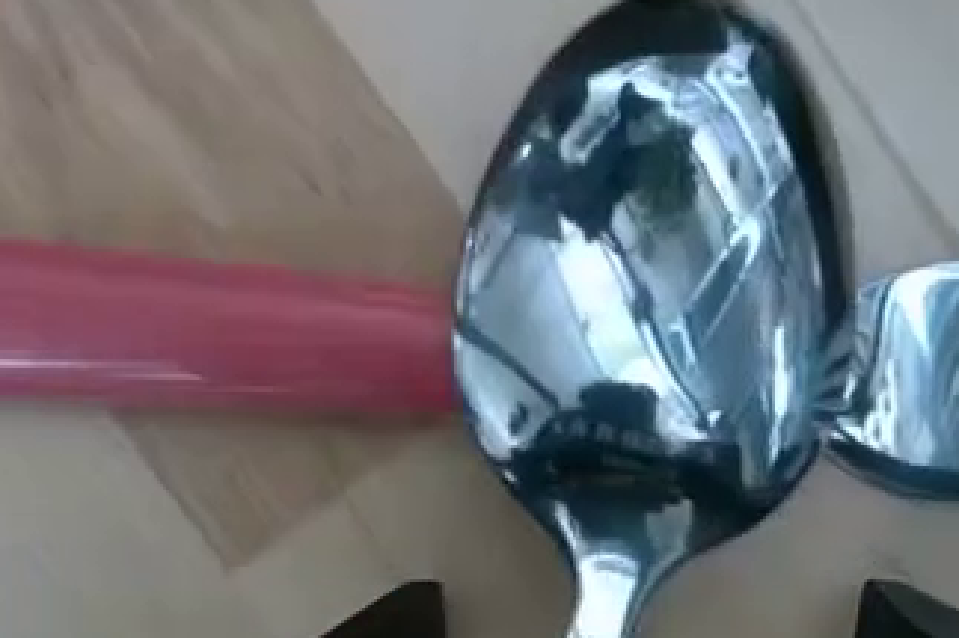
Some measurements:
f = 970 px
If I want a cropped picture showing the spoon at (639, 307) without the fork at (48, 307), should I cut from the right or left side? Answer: Left
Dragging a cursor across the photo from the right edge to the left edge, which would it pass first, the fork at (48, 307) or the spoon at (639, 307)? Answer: The spoon
